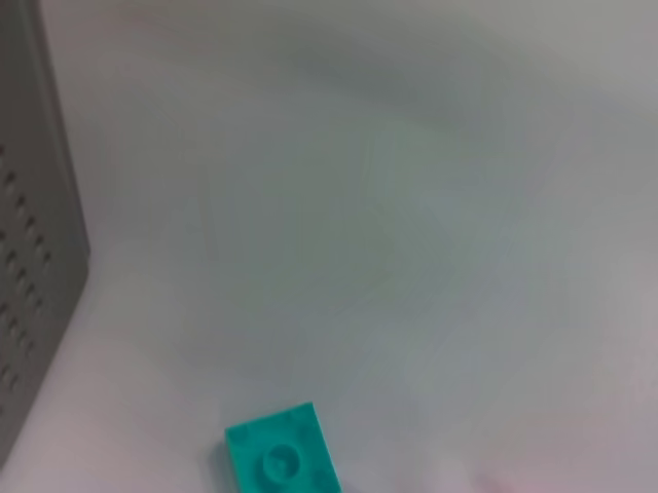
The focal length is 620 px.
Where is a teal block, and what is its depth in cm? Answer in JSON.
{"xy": [283, 458], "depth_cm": 21.2}
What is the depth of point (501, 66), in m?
0.328
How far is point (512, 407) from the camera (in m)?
0.245
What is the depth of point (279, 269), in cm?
25.3
